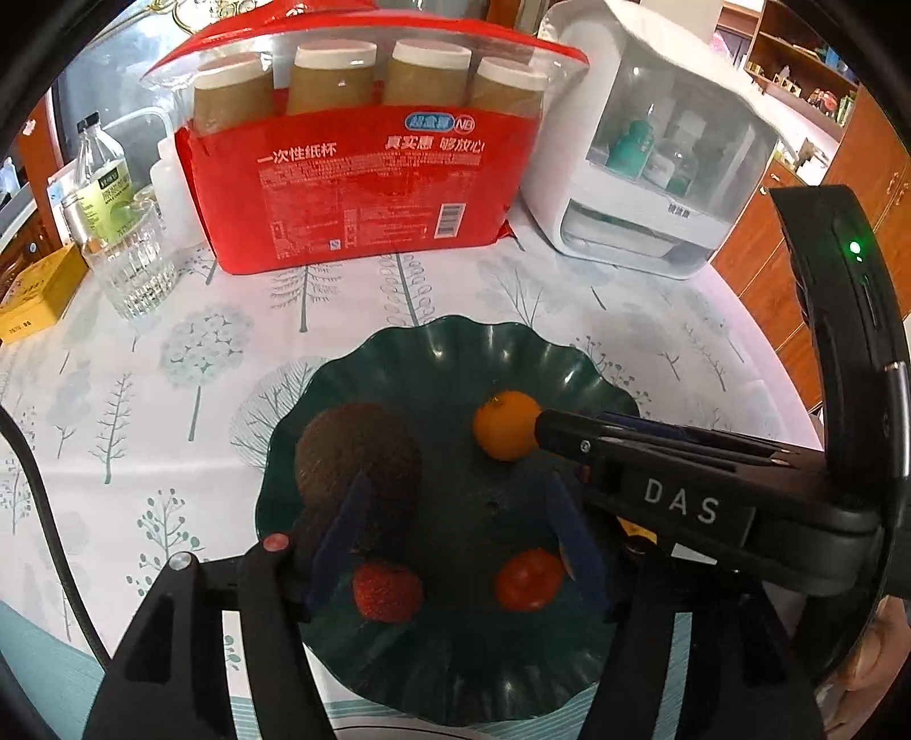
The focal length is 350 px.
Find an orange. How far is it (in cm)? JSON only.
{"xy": [504, 422], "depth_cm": 18.7}
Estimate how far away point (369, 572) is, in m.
0.138
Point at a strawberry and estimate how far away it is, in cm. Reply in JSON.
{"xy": [387, 589], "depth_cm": 13.4}
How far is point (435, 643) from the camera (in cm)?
14.1
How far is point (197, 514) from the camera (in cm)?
15.7
